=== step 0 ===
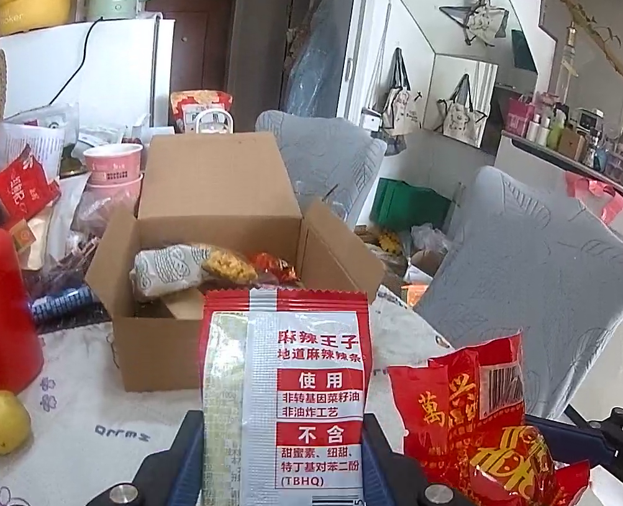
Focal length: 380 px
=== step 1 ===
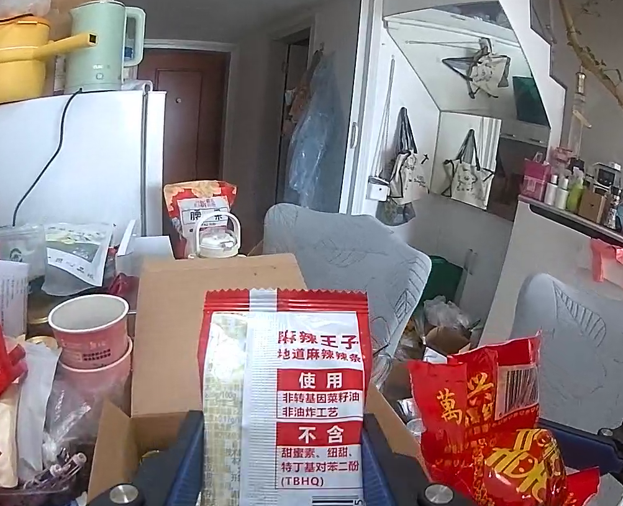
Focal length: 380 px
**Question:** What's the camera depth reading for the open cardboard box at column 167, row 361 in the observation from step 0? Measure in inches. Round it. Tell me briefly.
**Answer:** Approximately 12 inches.

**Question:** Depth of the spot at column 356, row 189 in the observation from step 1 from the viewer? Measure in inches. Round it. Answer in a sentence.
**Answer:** It's 78 inches away.

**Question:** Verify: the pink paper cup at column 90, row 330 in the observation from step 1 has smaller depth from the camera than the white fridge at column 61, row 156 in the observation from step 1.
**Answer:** Yes

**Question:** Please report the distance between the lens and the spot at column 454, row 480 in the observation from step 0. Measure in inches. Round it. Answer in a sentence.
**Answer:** That's 5 inches.

